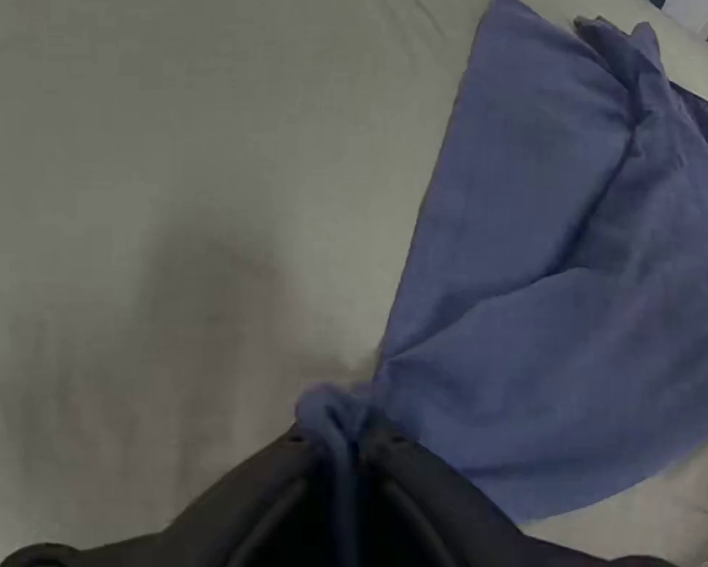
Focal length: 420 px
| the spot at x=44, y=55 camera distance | 0.164 meters |
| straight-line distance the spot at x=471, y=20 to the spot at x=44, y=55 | 0.312 meters |
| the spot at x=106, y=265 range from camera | 0.136 meters |
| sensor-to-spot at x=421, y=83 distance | 0.223 meters |
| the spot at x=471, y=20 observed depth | 0.286 meters |
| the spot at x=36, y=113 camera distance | 0.149 meters |
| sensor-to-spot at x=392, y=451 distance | 0.089 meters |
